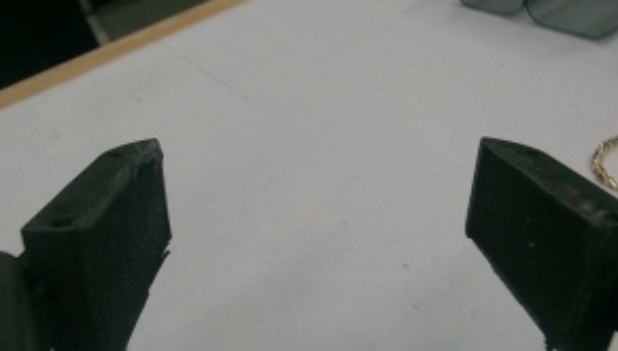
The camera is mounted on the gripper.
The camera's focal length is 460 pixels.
Operator: Give me the depth of the spot at pixel (26,135). I need it in centimeters. Return JSON.
Robot: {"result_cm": 30.5}
Operator: So how far away from us is the spot at pixel (294,79) in this picture? I need it in centimeters. Return JSON.
Robot: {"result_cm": 30.1}
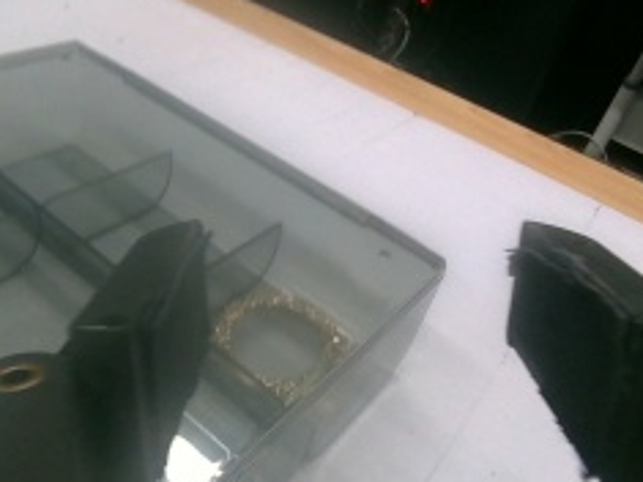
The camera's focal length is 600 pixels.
Operator: Give me the depth of the spot at pixel (611,198). I need it in centimeters. Return JSON.
Robot: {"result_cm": 37.8}
Operator: So how far away from us is the spot at pixel (220,414) in this picture? I need it in centimeters. Return JSON.
Robot: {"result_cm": 17.7}
